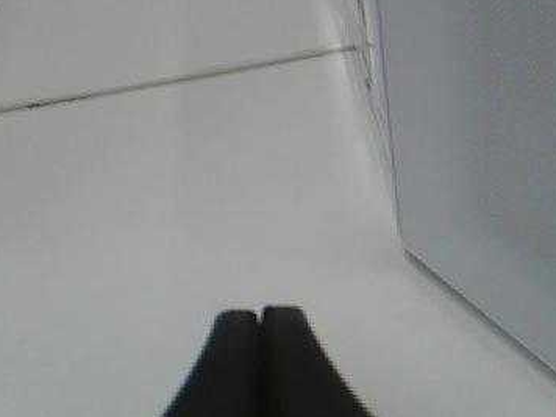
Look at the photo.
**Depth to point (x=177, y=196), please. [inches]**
20.3

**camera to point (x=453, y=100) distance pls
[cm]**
32.3

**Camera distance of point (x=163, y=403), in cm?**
39.6

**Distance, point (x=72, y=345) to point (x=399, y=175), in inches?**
8.0

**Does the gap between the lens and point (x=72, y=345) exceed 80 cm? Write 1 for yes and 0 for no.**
0

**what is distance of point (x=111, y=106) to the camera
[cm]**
61.4

